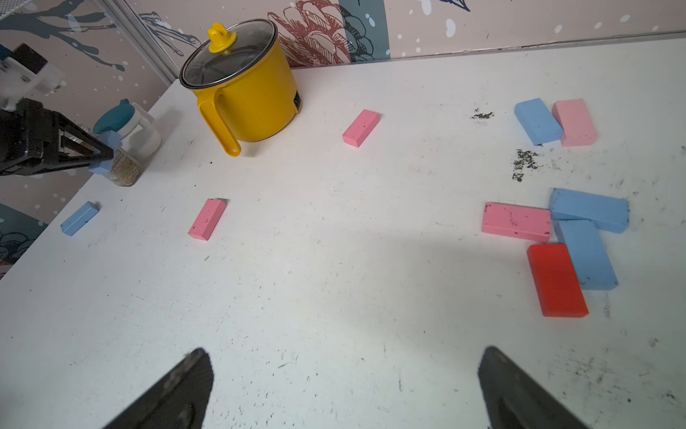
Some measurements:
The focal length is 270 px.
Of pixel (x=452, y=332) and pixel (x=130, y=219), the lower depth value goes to pixel (x=452, y=332).
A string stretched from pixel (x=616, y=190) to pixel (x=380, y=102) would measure 32.2 centimetres.
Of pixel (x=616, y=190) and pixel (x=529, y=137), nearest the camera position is pixel (x=616, y=190).
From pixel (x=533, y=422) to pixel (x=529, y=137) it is 35.8 centimetres.
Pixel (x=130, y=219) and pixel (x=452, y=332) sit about 53.7 centimetres from each other.
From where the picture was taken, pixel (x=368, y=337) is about 27.8 centimetres away.
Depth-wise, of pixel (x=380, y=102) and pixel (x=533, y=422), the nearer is pixel (x=533, y=422).
